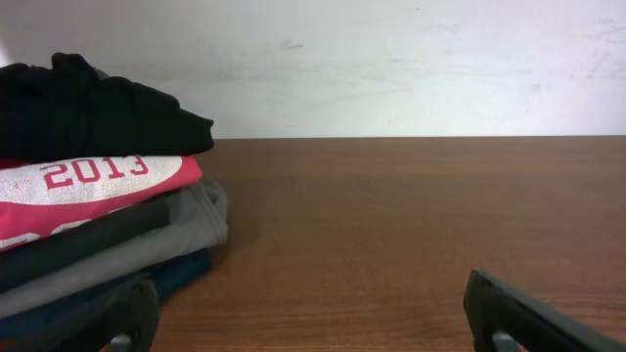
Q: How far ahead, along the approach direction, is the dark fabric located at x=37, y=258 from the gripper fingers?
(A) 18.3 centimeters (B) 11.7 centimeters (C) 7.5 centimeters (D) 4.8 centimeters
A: B
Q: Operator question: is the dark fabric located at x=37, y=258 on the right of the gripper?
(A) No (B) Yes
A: A
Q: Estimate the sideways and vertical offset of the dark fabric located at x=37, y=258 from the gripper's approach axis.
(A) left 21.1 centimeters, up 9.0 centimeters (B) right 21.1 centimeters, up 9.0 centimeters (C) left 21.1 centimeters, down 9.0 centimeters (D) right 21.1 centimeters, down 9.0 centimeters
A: C
